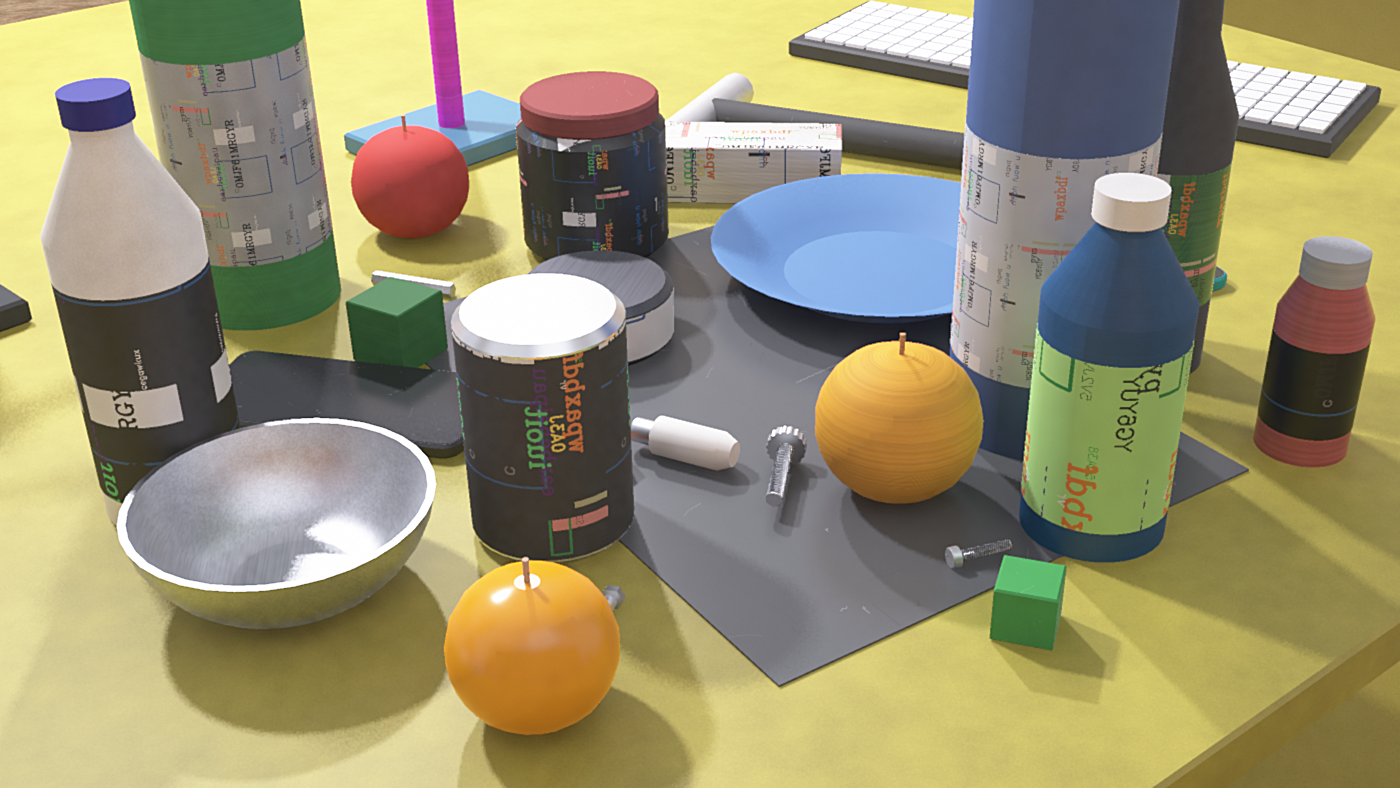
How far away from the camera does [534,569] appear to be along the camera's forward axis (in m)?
0.608

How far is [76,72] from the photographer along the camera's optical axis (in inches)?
51.85

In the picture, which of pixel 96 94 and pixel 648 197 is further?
pixel 648 197

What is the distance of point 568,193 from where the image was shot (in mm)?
943

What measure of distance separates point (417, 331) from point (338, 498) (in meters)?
0.148

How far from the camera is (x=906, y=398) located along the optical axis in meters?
0.707

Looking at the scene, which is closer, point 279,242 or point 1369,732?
point 279,242

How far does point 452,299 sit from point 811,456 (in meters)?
0.268

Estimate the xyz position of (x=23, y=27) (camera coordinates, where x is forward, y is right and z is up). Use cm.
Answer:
(142.8, -59.8, 32.4)

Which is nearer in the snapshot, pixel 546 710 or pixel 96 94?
pixel 546 710

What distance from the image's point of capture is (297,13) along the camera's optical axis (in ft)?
2.832

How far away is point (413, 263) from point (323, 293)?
0.245 ft

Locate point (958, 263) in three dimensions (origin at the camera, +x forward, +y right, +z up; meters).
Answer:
(0.769, 0.123, 0.062)

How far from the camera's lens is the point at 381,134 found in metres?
0.996

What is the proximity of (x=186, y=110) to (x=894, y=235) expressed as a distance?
1.381 feet

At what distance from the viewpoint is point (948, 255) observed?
3.190 feet

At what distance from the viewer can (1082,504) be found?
2.274 ft
